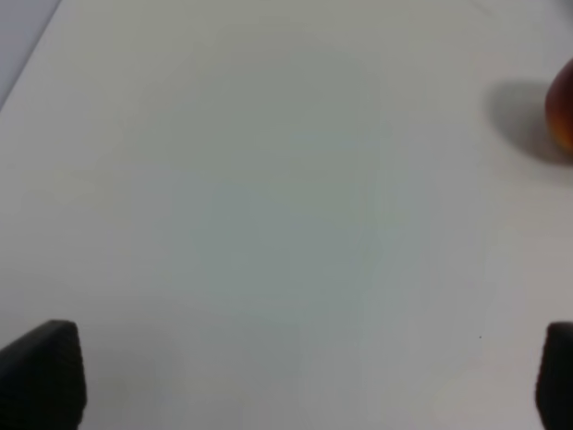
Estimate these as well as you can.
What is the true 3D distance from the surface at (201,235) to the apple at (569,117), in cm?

They're about 26.8 centimetres apart.

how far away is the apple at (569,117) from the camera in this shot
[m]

Maybe 0.390 metres.

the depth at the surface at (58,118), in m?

Roughly 0.434 metres from the viewpoint.

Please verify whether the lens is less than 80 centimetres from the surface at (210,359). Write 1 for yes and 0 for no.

1

